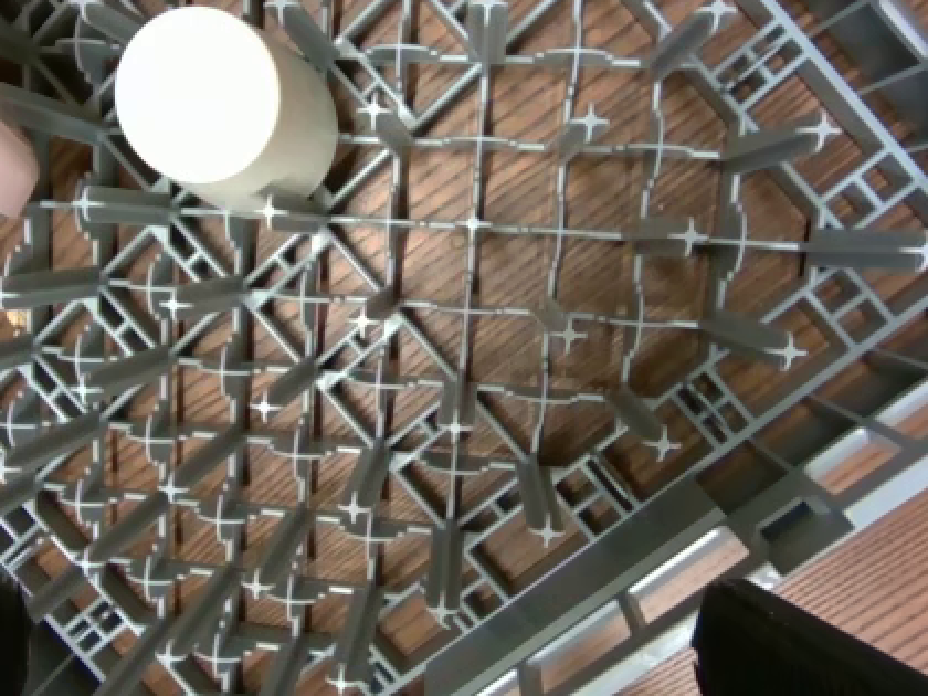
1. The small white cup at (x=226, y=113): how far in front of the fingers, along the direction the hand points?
17.8 cm
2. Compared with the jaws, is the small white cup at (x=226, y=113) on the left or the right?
left
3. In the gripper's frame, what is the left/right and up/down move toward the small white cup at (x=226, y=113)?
left 4.6 cm, then up 4.5 cm
